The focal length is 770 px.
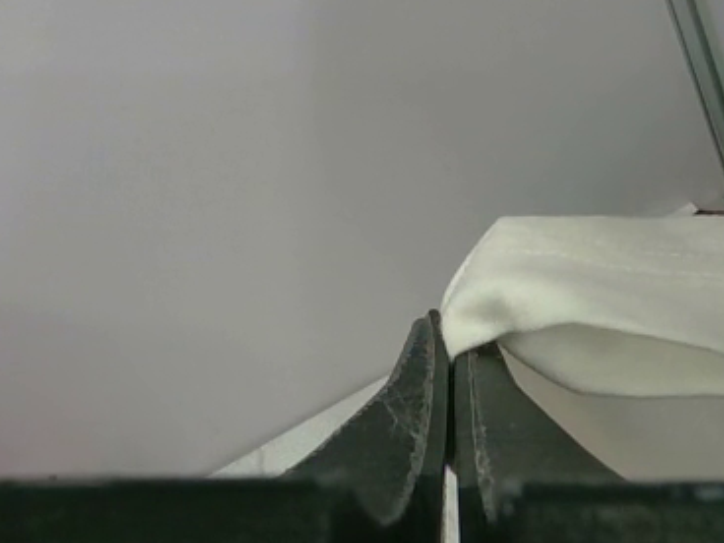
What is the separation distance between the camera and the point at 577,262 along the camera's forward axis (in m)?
0.132

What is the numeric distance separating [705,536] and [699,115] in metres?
0.877

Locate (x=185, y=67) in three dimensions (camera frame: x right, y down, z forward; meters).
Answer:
(-0.158, -0.185, 0.713)

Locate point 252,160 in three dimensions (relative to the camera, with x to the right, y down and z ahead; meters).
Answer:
(-0.106, -0.111, 0.778)

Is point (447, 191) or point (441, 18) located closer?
point (441, 18)

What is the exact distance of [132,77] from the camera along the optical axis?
0.714 meters

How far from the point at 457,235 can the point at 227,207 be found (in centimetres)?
25.2

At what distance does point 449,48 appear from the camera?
731mm

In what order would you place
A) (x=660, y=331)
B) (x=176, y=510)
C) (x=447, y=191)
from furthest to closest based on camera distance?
(x=447, y=191) > (x=660, y=331) > (x=176, y=510)

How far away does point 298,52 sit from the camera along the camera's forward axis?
0.717m

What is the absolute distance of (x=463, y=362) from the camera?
0.117 meters

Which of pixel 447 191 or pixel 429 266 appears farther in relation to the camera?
pixel 429 266

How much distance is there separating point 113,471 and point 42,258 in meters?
0.324

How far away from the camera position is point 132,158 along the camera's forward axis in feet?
2.496

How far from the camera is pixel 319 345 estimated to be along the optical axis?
3.059ft

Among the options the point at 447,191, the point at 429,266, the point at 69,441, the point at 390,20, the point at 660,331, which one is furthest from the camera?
the point at 69,441

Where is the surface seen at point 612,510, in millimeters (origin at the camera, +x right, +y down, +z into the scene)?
(11, 10, 33)

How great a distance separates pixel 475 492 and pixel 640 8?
764 mm

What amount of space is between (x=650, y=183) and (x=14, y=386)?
75.0cm

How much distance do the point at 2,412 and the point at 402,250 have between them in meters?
0.484

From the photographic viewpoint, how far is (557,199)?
853mm

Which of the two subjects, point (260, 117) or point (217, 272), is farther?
point (217, 272)

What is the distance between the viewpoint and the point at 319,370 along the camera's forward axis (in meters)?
0.956
